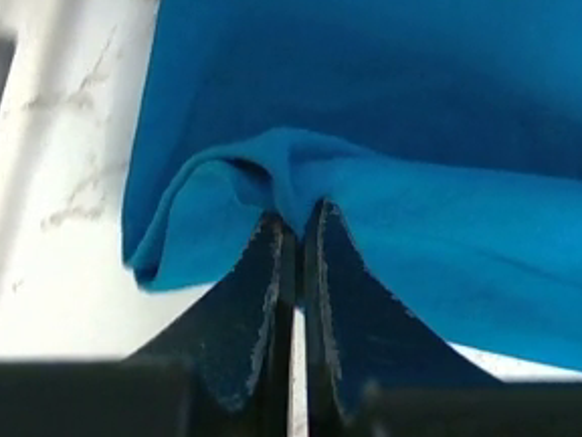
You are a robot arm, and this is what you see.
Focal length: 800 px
Input: what depth is point 154,185 at
Tell me briefly.
Output: The distance from the camera to point 154,185 is 21.3 centimeters.
Input: Point 154,136 — depth? Tell me briefly.
Output: Looking through the camera, point 154,136 is about 20.6 centimeters away.
Input: From where the camera sits, does point 471,144 lie nearer than point 201,427? True or false?
Output: false
Input: Give me the range from the camera to point 11,81. Tell me briefly.
Output: Point 11,81 is at a depth of 19.5 centimeters.
Input: Find the depth of point 11,47. Tell me briefly.
Output: Along the camera's viewing axis, point 11,47 is 19.1 centimeters out.
Input: Report the depth value at point 23,79. Answer in a sentence.
Output: The distance between the camera and point 23,79 comes out to 19.5 centimeters.
